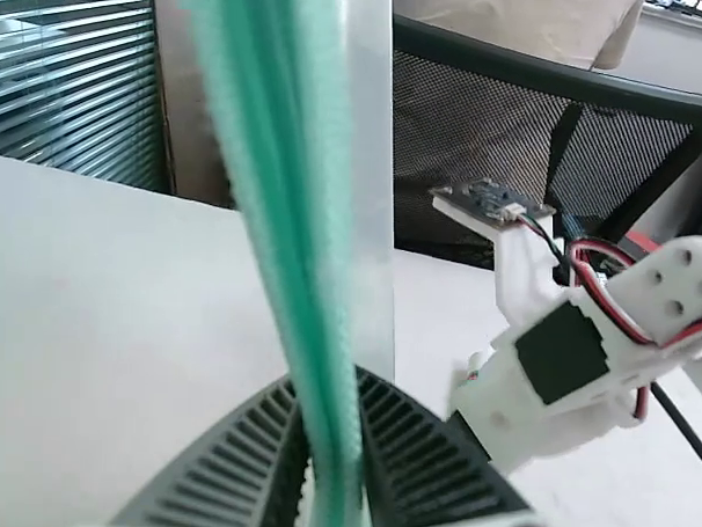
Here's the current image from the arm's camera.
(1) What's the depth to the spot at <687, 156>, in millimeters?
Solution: 614 millimeters
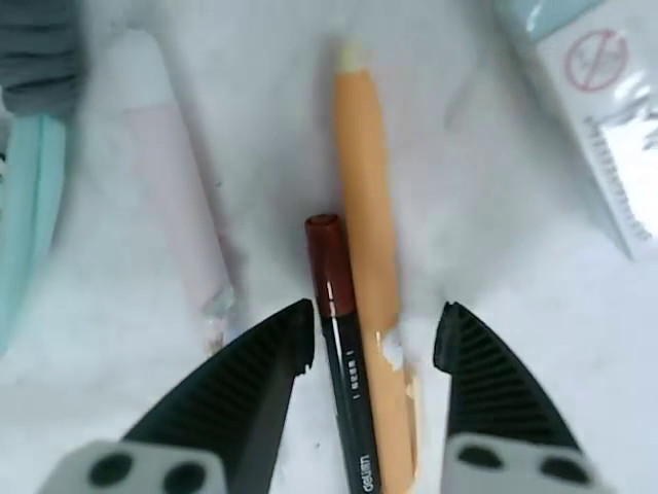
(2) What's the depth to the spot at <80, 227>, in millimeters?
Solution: 137 millimeters
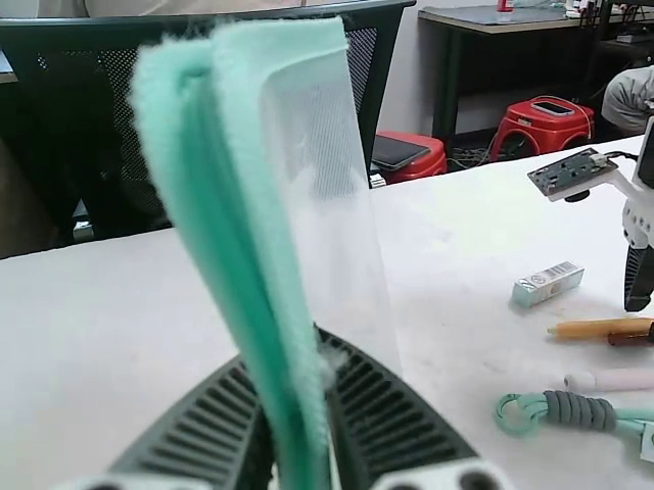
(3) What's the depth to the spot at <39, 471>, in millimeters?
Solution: 259 millimeters
